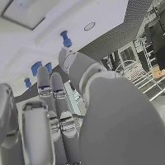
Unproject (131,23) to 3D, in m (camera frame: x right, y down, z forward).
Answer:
(0.145, -0.145, 0.301)

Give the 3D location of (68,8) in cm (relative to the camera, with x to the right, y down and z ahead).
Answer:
(-1.7, -7.2, 12.5)

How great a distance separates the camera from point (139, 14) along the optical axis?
25.8cm

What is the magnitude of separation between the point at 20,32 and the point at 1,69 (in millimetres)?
74

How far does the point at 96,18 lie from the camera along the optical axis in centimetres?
18.0

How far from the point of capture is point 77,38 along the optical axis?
0.211 metres

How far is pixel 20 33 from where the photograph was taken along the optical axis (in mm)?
117

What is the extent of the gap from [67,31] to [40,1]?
7.9 cm

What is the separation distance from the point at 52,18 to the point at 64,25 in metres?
0.030

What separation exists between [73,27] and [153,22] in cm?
227.4

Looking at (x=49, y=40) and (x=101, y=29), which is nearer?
(x=49, y=40)

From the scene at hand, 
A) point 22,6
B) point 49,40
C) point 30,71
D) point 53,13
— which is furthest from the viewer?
point 30,71

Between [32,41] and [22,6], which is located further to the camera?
[32,41]

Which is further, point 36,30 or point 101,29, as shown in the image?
point 101,29

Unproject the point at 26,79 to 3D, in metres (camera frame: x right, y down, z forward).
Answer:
(-0.127, -0.007, 0.238)

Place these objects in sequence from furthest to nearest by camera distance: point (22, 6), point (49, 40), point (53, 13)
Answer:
point (49, 40)
point (53, 13)
point (22, 6)

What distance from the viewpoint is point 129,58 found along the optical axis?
233.4 cm

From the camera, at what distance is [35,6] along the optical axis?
97mm

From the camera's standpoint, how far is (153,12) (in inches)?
65.66

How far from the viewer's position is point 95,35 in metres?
0.245

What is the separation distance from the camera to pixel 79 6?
13.2cm

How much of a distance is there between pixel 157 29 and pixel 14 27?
9.006ft

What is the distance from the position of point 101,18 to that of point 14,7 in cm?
14.5
